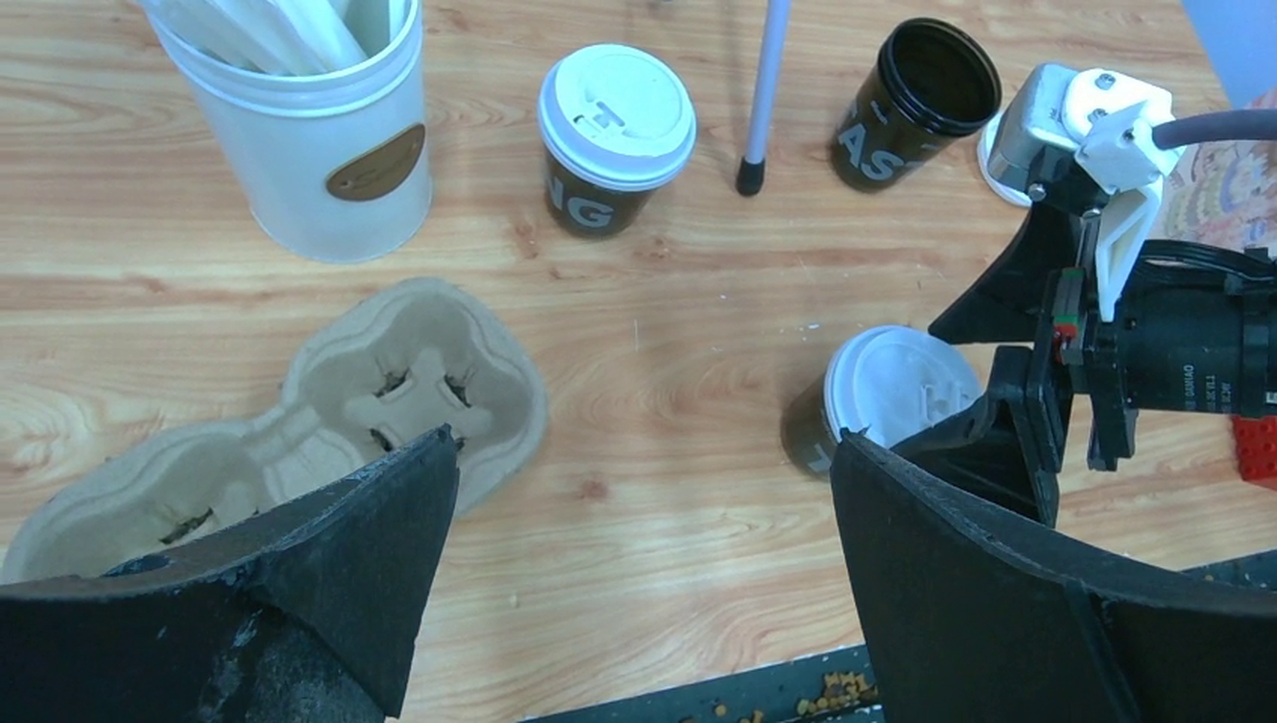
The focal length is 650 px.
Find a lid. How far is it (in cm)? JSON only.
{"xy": [613, 106], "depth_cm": 35.5}
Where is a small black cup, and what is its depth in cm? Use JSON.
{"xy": [946, 106], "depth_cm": 45.7}
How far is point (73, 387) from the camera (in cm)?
33.2
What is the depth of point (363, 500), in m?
0.100
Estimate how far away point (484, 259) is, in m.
0.415
